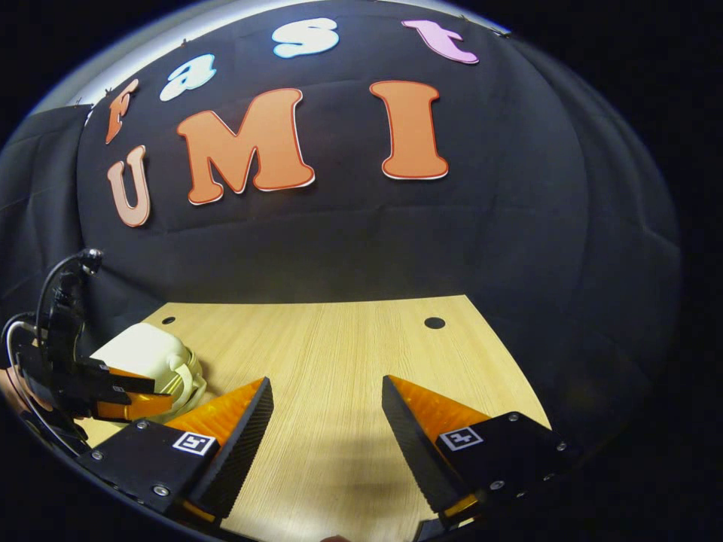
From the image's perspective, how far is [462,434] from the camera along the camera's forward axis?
0.068m

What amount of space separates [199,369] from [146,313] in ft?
1.826

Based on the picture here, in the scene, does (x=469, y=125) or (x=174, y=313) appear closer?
(x=469, y=125)

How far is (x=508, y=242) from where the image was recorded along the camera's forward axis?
22.17 inches

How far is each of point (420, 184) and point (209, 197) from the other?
1.683ft

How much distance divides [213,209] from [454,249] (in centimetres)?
62.5

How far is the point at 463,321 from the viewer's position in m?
0.556

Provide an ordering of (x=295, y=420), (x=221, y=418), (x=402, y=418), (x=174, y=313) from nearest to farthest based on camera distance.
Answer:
(x=221, y=418)
(x=402, y=418)
(x=295, y=420)
(x=174, y=313)

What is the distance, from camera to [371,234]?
56.5 cm

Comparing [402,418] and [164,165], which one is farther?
[164,165]

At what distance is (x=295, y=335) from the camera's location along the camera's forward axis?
0.541 meters

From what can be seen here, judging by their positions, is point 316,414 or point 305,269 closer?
point 316,414

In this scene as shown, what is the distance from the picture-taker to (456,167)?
47.9 cm

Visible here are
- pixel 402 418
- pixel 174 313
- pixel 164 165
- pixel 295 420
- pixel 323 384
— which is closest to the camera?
pixel 402 418

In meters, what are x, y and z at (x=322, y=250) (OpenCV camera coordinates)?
(-0.094, -0.058, 0.587)

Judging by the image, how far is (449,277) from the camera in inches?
24.59

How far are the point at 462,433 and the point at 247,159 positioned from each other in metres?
0.614

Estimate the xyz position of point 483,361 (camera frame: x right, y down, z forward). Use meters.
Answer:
(0.257, 0.202, 0.417)

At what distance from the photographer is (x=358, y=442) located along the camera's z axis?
0.904 ft

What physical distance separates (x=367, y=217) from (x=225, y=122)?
0.449 metres

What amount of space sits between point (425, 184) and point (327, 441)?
1.932 feet

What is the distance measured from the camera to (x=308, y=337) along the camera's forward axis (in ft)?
1.753

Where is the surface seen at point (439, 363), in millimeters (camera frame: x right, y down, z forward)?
(161, 204, 430)
